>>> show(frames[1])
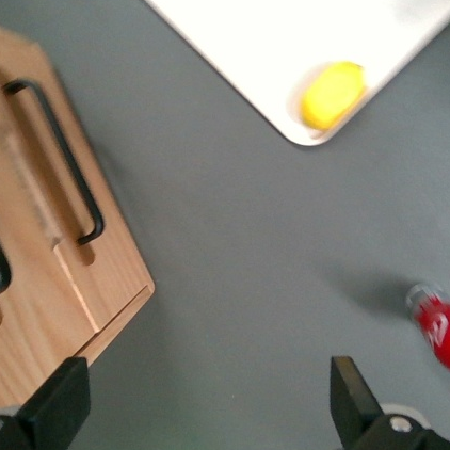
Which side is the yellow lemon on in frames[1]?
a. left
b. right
b
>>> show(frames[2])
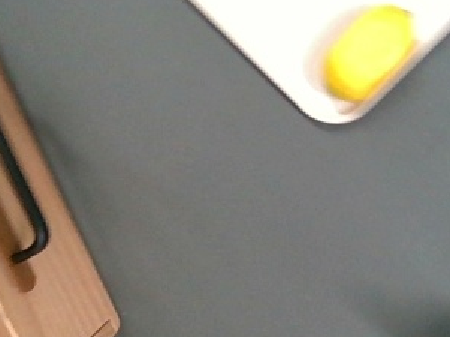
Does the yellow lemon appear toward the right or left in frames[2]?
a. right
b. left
a
